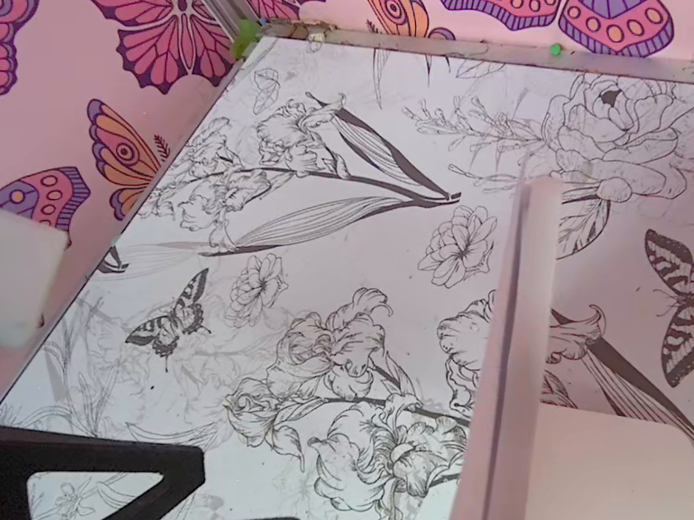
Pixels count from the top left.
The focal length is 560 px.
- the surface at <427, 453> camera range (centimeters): 34.3
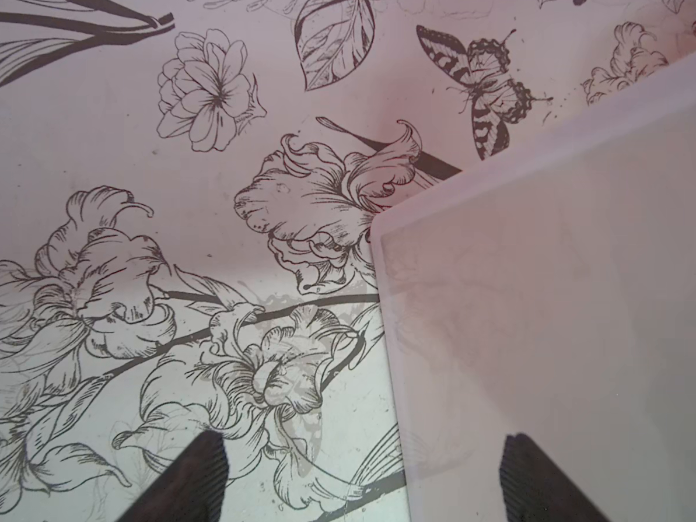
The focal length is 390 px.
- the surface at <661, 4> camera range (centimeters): 26.6
